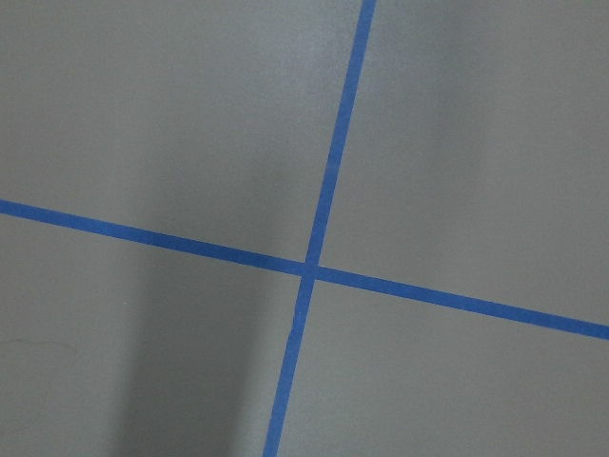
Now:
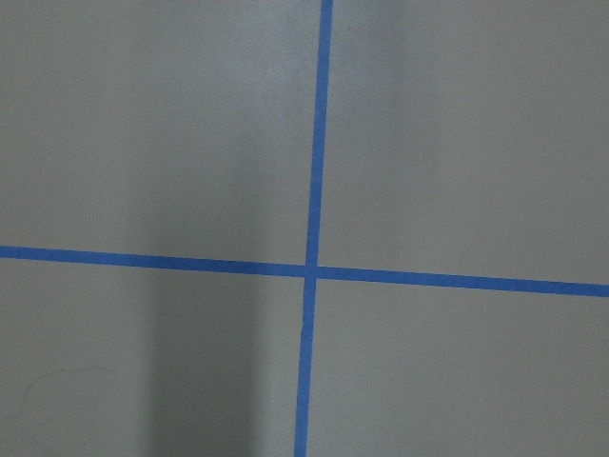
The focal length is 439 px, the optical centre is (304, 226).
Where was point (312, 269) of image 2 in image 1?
[311, 269]
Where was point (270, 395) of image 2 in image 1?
[244, 400]
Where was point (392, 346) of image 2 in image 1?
[387, 367]
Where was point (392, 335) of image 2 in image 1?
[389, 356]
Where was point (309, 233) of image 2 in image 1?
[315, 228]
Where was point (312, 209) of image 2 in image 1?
[322, 202]
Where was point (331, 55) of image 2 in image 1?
[371, 31]
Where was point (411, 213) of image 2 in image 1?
[433, 223]
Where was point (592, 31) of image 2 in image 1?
out of view
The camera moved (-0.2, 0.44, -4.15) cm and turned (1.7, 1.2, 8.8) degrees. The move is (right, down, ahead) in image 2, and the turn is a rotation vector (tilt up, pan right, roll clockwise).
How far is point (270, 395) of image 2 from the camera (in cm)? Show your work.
Match in image 1: (244, 400)
Lens distortion: small
With the camera's turn undone = (244, 400) rotated by (-1.7, -1.2, -8.8) degrees = (263, 424)
Shift in y = 424 - 395 = 29 px
Pixels from centre = 424 - 226 = 198 px
Depth = (focal length · move down - pixels from centre · move ahead) / shift = (439 · 0.44 - 198 · (-4.15)) / 29 = (193.16 - (-821.7)) / 29 = 1014.86 / 29 = 35.0 cm
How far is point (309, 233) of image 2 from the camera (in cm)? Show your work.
Match in image 1: (315, 228)
Lens distortion: small
With the camera's turn undone = (315, 228) rotated by (-1.7, -1.2, -8.8) degrees = (307, 240)
Shift in y = 240 - 233 = 7 px, too small to triangulate
Depth ≈ 36.5 cm
